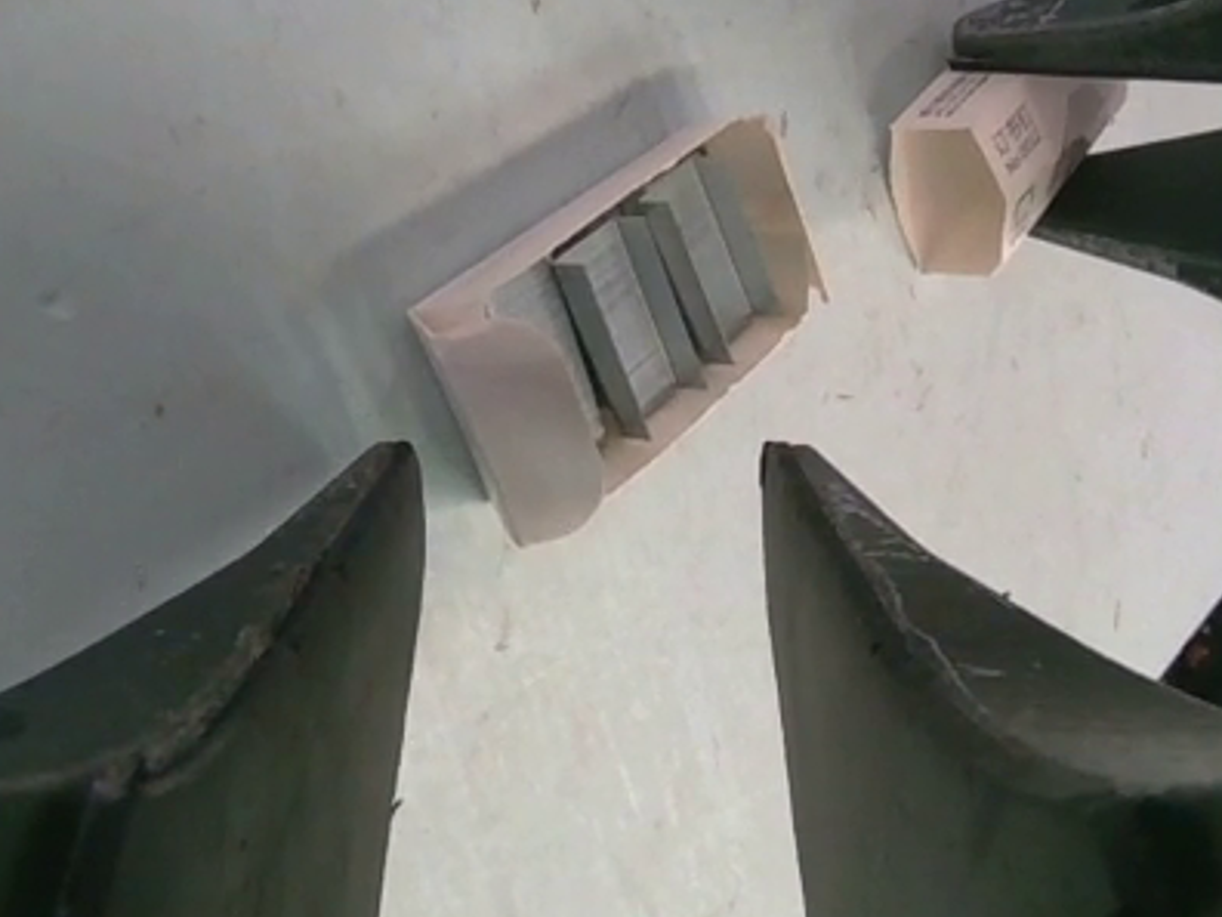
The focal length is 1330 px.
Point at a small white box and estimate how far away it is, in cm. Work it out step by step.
Position in the image: (992, 140)
Endpoints: (908, 246), (1037, 77)
Size in the image = sqrt((1037 - 908)^2 + (246 - 77)^2) = 213 px
True size: about 3.6 cm
Depth = focal length * true size / size in the image = 1330 * 3.6 / 213 = 22.5 cm
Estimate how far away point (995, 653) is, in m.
0.086
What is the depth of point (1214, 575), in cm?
33.3
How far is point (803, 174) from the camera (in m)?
0.214
